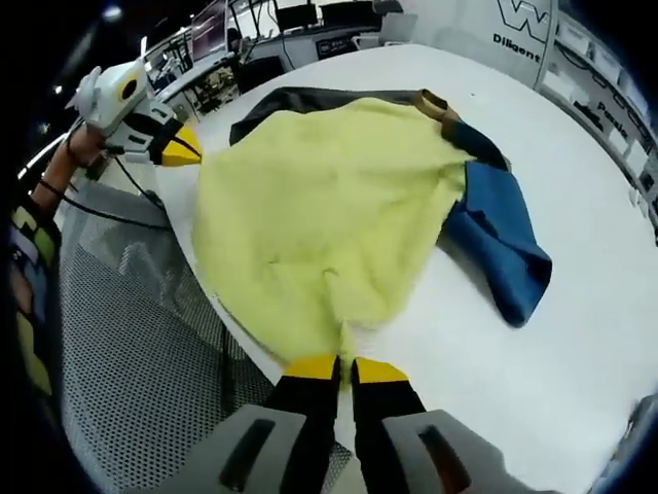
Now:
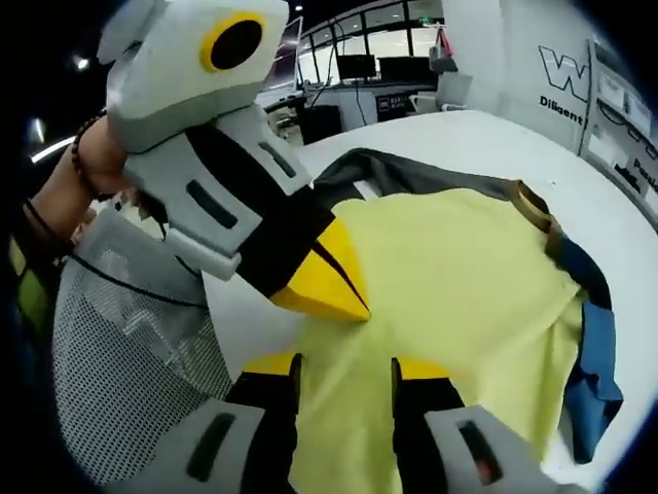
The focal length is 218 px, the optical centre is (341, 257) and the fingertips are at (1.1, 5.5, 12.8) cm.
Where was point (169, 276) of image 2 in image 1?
[141, 212]
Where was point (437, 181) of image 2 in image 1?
[343, 98]
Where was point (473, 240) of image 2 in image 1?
[367, 132]
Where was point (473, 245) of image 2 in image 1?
[366, 135]
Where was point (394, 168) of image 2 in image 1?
[307, 96]
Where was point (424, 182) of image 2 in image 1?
[330, 101]
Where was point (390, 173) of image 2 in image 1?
[304, 100]
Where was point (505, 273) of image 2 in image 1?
[394, 150]
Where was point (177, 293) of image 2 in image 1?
[148, 220]
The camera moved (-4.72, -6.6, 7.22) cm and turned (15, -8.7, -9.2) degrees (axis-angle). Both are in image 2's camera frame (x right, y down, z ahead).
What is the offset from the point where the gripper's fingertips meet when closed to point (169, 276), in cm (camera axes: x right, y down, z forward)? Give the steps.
Same point in image 1: (141, 212)
Lens distortion: too large to triangulate
Depth by eye ~ 18.9 cm
Right of the camera ~ -19.6 cm
Down from the camera ~ 2.1 cm
From the fingertips = (right, down, depth) - fingertips = (-19.6, 2.1, 18.9) - (1.1, 5.5, 12.8) = (-20.7, -3.4, 6.1) cm
Is that point where the fingertips would close? no
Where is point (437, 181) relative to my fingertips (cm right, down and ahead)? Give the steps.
Same point in image 1: (343, 98)
Lens distortion: too large to triangulate
Depth by eye ~ 27.3 cm
Right of the camera ~ 13.5 cm
Down from the camera ~ -10.7 cm
From the fingertips = (right, down, depth) - fingertips = (13.5, -10.7, 27.3) - (1.1, 5.5, 12.8) = (12.4, -16.2, 14.5) cm
Is that point where the fingertips would close? no
